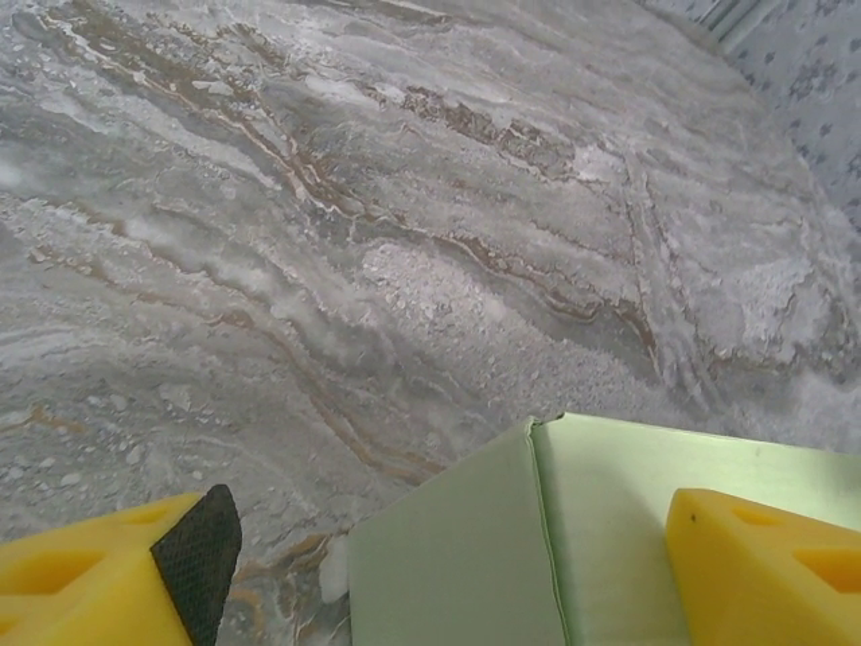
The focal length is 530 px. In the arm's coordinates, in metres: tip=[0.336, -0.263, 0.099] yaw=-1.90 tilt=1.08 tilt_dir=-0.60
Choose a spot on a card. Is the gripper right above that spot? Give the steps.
Card: at (606, 512)
Going straight down, the gripper lands at: (314, 577)
Gap right in the picture ~ 0.023 m
Gap up in the picture ~ 0.000 m
Picture right, in the arm's axes = (cos(yaw), sin(yaw)) = (cos(-1.90), sin(-1.90)) = (-0.323, -0.946)
Picture up, in the arm's axes = (-sin(yaw), cos(yaw)) = (0.946, -0.323)
Move = gap right * picture right + gap up * picture up = 0.023 * (-0.323, -0.946) + 0.000 * (0.946, -0.323) = (-0.007, -0.022) m
Goal = tip + move = (0.336, -0.263) + (-0.007, -0.022) = (0.329, -0.285) m
Length of the move = sqrt((-0.007)**2 + (-0.022)**2) = 0.023 m
Lined up (within 0.02 m)? 0.023 >= 0.02, so no
